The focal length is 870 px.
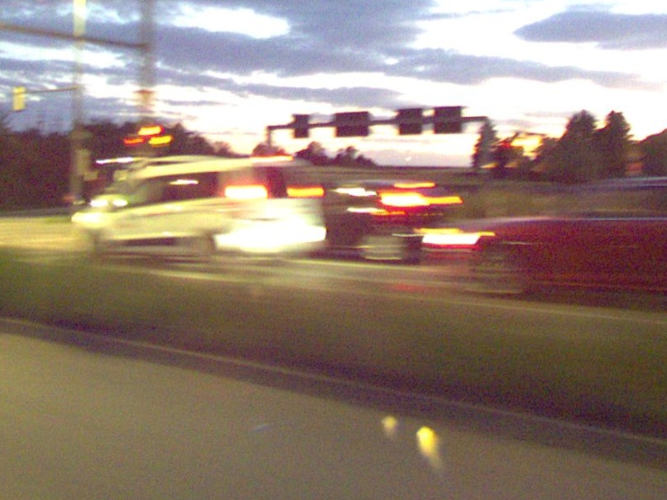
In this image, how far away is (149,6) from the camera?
86.5ft

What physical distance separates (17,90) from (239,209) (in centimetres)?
3260

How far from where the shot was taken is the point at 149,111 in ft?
86.8

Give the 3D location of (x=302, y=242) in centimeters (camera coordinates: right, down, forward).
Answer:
(-55, -12, 1450)

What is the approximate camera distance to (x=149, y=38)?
2648 centimetres

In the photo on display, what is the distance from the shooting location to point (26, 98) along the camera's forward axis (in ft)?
136

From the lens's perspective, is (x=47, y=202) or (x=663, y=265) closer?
(x=663, y=265)

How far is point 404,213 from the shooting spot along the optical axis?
1575 centimetres

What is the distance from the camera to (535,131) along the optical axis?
30202 millimetres

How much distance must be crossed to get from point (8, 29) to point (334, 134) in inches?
2290

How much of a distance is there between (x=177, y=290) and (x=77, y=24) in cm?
3460

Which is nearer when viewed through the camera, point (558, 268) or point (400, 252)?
point (558, 268)

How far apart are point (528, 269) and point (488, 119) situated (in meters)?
61.4

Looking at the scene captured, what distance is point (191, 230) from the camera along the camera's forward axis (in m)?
14.3

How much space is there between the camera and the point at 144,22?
26.3m

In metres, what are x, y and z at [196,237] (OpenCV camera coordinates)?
(-2.26, -0.18, 14.22)

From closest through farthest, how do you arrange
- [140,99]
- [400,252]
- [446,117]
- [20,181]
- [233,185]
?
[233,185] < [400,252] < [140,99] < [20,181] < [446,117]

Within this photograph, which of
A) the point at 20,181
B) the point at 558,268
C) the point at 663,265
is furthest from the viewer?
the point at 20,181

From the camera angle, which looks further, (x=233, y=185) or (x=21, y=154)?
(x=21, y=154)

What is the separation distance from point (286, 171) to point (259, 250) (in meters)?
1.55

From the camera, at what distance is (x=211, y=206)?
46.3 feet

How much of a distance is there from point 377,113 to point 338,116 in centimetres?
451

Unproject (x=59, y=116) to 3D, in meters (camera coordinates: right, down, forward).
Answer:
(-23.38, -11.00, 71.44)
